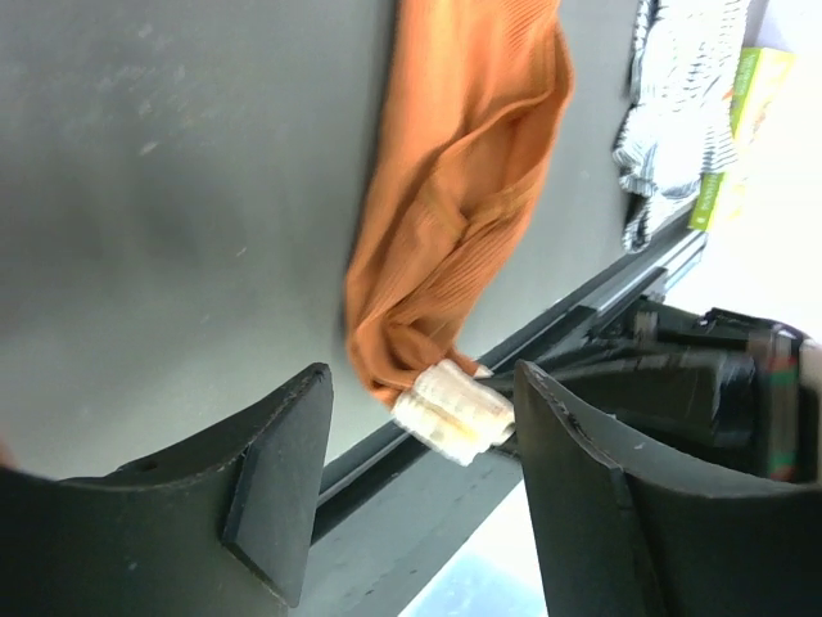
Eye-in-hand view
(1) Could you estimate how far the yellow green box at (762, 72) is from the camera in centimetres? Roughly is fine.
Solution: about 54 cm
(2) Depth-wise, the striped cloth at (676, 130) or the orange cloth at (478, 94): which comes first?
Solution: the orange cloth
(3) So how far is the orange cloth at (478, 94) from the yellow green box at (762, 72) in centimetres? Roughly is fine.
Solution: about 52 cm
